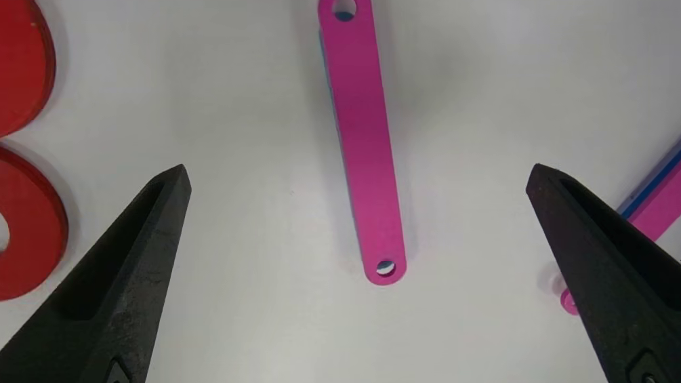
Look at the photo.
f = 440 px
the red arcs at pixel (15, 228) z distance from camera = 17.7 centimetres
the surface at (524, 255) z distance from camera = 22.5 centimetres
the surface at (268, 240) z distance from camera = 20.3 centimetres
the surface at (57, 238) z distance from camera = 18.1 centimetres
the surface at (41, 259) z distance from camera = 18.3 centimetres
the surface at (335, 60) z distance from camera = 16.8 centimetres
